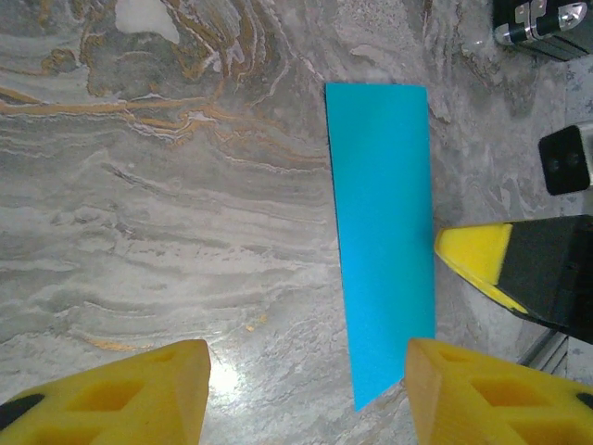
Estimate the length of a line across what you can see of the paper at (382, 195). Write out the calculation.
Actual size ≈ 19.4 cm
Opposite edges: (375, 84), (394, 383)
Apparent size = √((394 - 375)² + (383 - 84)²) = 300 px
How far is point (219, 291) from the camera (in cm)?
14.9
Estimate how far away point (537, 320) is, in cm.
21.6
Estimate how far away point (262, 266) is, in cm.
16.4
